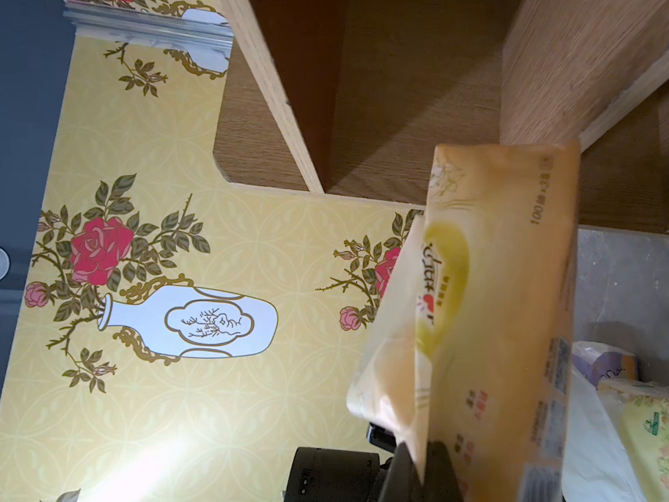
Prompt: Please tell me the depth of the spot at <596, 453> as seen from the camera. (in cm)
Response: The spot at <596, 453> sits about 23.5 cm away.

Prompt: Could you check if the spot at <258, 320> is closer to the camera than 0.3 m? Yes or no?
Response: No.

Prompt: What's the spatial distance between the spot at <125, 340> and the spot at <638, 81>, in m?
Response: Somewhere around 0.868 m.

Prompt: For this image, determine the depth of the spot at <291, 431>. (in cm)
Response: It's roughly 74.9 cm from the lens.

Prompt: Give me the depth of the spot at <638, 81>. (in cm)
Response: The camera is 11.6 cm from the spot at <638, 81>.

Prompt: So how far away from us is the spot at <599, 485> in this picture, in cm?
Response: The camera is 22.9 cm from the spot at <599, 485>.

